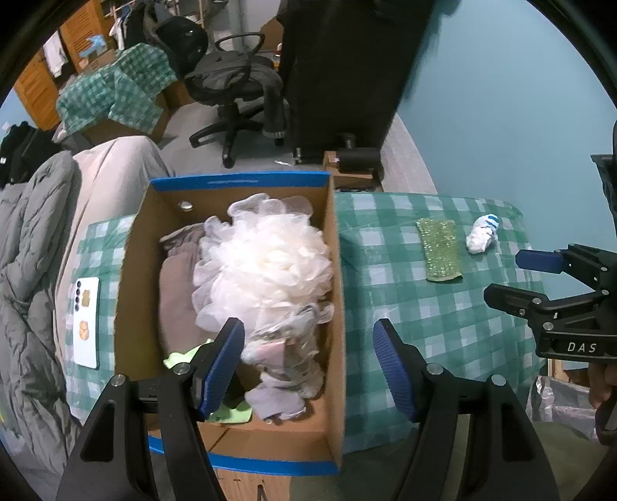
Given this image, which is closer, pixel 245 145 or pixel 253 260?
pixel 253 260

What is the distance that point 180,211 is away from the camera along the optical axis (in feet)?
0.996

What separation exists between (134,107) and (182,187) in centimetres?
132.8

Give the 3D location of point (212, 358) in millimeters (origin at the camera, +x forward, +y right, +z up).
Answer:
(81, -37, -38)

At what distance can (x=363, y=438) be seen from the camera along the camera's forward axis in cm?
24.6

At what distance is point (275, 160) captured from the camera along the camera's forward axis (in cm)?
127.0

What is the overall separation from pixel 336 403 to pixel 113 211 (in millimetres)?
932

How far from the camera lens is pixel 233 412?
0.241 meters

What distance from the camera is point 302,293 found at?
21.5 cm

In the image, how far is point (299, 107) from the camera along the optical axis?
0.863 metres

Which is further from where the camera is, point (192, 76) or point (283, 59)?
point (283, 59)

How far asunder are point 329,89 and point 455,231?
2.600 feet

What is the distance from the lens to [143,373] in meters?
0.206

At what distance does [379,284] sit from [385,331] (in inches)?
9.08

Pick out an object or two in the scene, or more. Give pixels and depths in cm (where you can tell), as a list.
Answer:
- cardboard box (334,247): 22.5 cm
- office chair (235,89): 79.9 cm
- green checked tablecloth (424,308): 31.3 cm
- white mesh pouf (266,262)
- grey quilt (27,270)
- dark cabinet (343,77): 72.3 cm

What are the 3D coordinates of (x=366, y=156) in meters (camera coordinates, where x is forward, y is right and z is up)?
(1.062, 0.292, 0.509)

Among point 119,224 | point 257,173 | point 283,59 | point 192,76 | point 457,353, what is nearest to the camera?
point 257,173

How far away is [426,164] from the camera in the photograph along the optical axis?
30.78 inches
